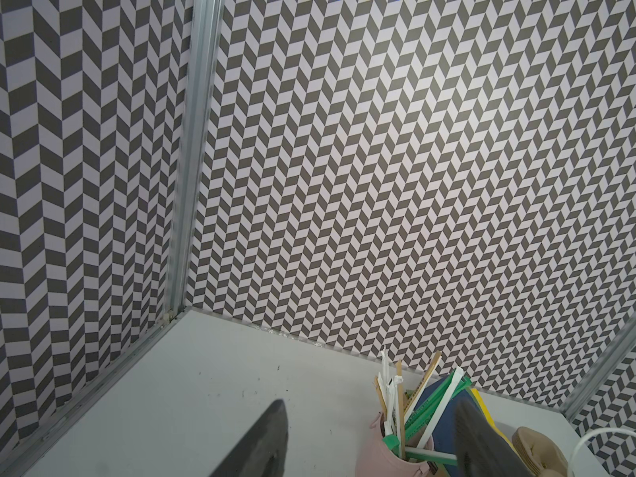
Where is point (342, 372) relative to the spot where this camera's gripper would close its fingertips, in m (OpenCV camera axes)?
(0.049, 0.249, 0.538)

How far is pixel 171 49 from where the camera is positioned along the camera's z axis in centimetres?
48.3

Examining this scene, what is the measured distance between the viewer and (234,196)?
624 millimetres

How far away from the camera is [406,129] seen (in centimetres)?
53.8

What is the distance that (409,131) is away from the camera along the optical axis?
539 mm

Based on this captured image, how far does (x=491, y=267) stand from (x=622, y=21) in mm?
494

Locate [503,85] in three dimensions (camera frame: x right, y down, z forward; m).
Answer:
(0.363, -0.280, 0.487)

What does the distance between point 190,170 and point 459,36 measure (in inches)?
22.11

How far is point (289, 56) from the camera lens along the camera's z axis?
0.527 meters

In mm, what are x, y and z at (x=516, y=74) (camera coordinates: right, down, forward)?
(382, -296, 479)

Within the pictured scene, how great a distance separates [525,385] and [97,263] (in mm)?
1049

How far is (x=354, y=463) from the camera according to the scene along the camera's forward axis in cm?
44.4

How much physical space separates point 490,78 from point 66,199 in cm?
69.0

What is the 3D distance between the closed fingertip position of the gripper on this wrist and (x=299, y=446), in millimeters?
459

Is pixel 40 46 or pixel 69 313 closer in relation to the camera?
pixel 40 46

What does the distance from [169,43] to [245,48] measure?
0.119 metres

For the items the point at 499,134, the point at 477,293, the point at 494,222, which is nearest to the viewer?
the point at 499,134

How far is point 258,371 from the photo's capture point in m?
0.572

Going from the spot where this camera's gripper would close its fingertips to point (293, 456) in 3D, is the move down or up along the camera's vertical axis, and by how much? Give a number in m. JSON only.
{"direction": "down", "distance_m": 0.285}

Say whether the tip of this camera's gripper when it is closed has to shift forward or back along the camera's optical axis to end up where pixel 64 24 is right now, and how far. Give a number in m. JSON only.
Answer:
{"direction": "forward", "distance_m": 0.244}

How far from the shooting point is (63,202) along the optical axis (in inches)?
15.10

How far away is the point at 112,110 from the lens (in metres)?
0.411

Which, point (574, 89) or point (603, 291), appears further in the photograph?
point (603, 291)

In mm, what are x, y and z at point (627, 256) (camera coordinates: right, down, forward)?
(792, 39, 565)

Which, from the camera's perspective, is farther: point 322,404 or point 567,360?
point 567,360

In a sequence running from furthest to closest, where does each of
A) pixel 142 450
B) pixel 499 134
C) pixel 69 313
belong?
pixel 499 134 → pixel 69 313 → pixel 142 450

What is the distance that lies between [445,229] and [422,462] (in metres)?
0.433
